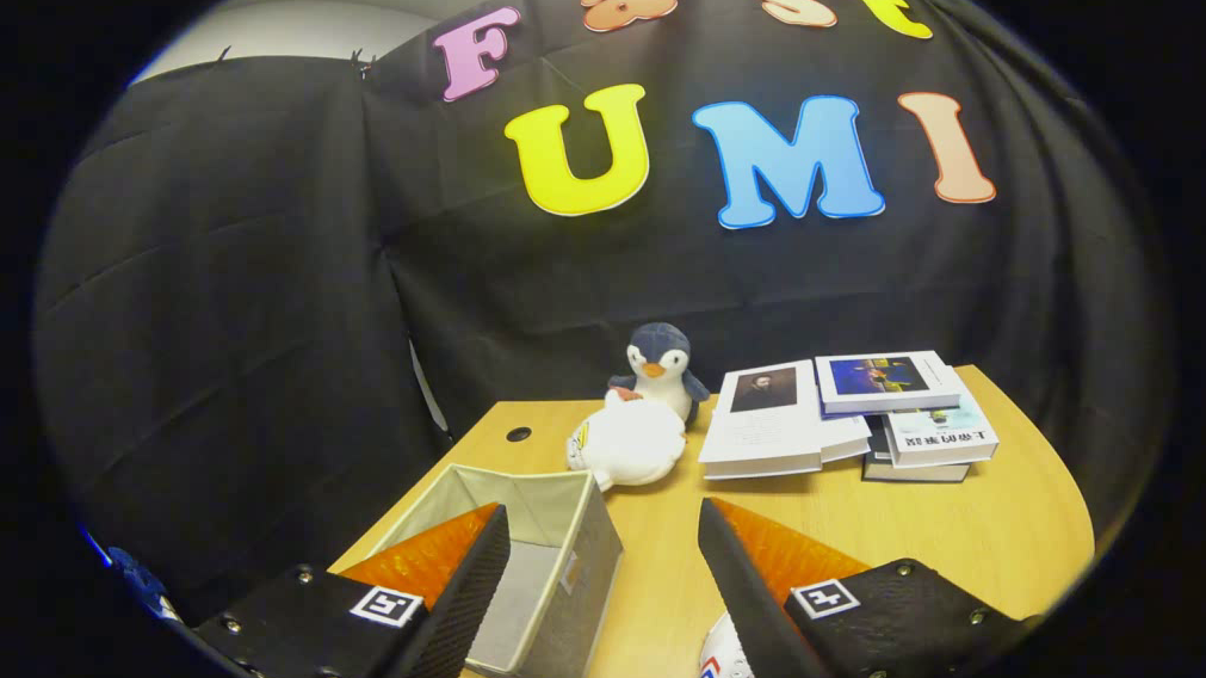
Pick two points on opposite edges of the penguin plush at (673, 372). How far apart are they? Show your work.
Physical span ~ 16.0 cm
Opposite edges: (626, 349), (708, 389)
Apparent span = sqrt((708 - 626)**2 + (389 - 349)**2) = 91 px
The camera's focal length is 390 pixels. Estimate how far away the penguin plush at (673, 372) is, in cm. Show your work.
Distance from the camera = focal length * physical span / apparent span = 390 * 16.0 / 91 = 68.6 cm
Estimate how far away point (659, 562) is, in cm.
41.4
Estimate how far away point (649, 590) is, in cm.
37.5
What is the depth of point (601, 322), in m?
0.93
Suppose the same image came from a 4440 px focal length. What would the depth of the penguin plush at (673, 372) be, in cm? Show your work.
Distance from the camera = focal length * physical span / apparent span = 4440 * 16.0 / 91 = 780.7 cm
